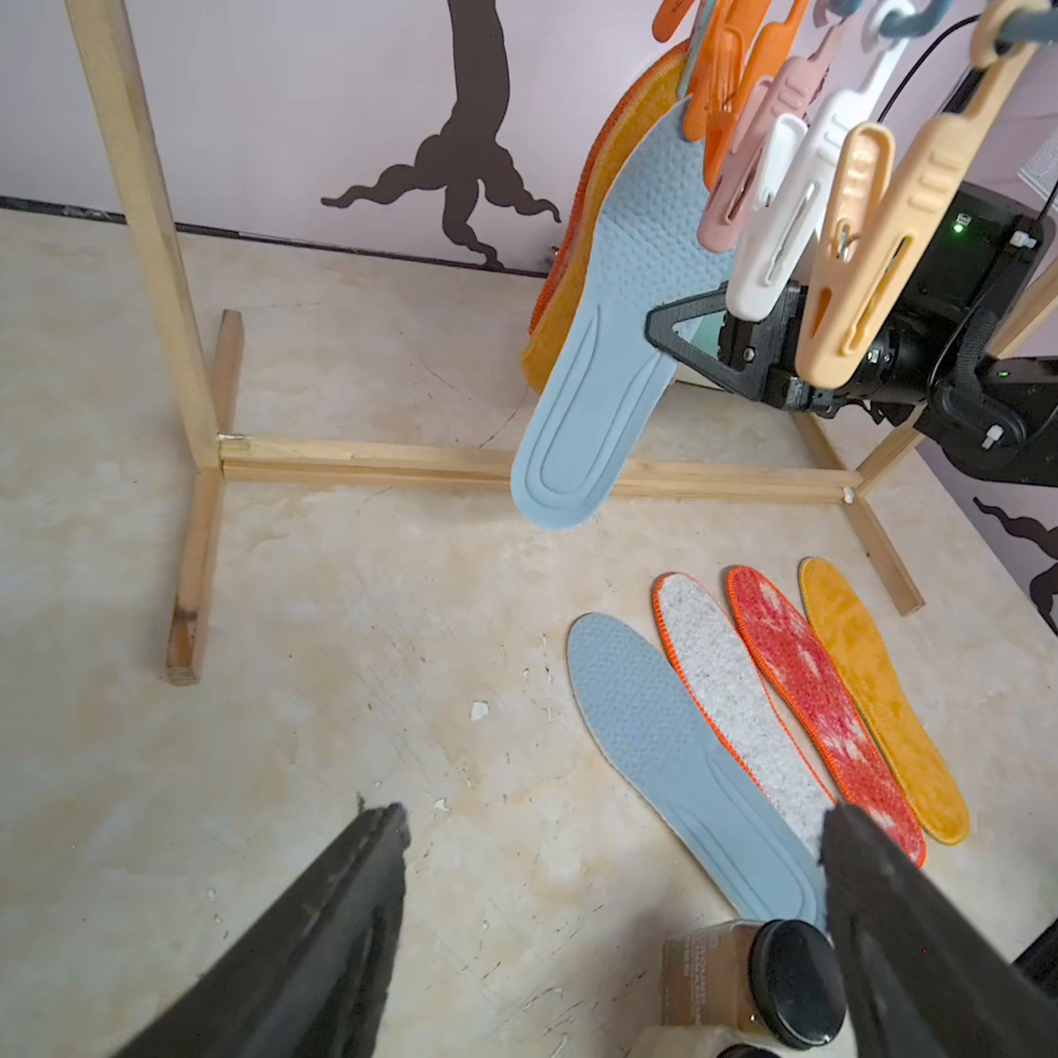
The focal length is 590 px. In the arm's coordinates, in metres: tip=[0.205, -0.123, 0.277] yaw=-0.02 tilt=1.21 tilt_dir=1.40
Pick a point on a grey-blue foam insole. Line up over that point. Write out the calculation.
Grey-blue foam insole: pixel (640, 714)
Where the gripper would land: (405, 984)
Offset right in the picture ≈ 0.130 m
Offset up in the picture ≈ 0.144 m
Picture right, in the arm's axes = (cos(yaw), sin(yaw)) = (cos(-0.02), sin(-0.02)) = (1.000, -0.020)
Picture up, in the arm's axes = (-sin(yaw), cos(yaw)) = (0.020, 1.000)
Move = offset right * picture right + offset up * picture up = 0.130 * (1.000, -0.020) + 0.144 * (0.020, 1.000) = (0.133, 0.141) m
Goal = tip + move = (0.205, -0.123) + (0.133, 0.141) = (0.338, 0.018) m
Distance to move = sqrt(0.133^2 + 0.141^2) = 0.194 m
Lined up before the move (within 0.02 m)? 0.194 >= 0.02, so no
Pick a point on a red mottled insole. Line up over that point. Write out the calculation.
Red mottled insole: pixel (787, 651)
Where the gripper would land: (405, 984)
Offset right in the picture ≈ 0.269 m
Offset up in the picture ≈ 0.214 m
Picture right, in the arm's axes = (cos(yaw), sin(yaw)) = (cos(-0.02), sin(-0.02)) = (1.000, -0.020)
Picture up, in the arm's axes = (-sin(yaw), cos(yaw)) = (0.020, 1.000)
Move = offset right * picture right + offset up * picture up = 0.269 * (1.000, -0.020) + 0.214 * (0.020, 1.000) = (0.273, 0.209) m
Goal = tip + move = (0.205, -0.123) + (0.273, 0.209) = (0.478, 0.086) m
Distance to move = sqrt(0.273^2 + 0.209^2) = 0.344 m
Lined up before the move (within 0.02 m)? 0.344 >= 0.02, so no
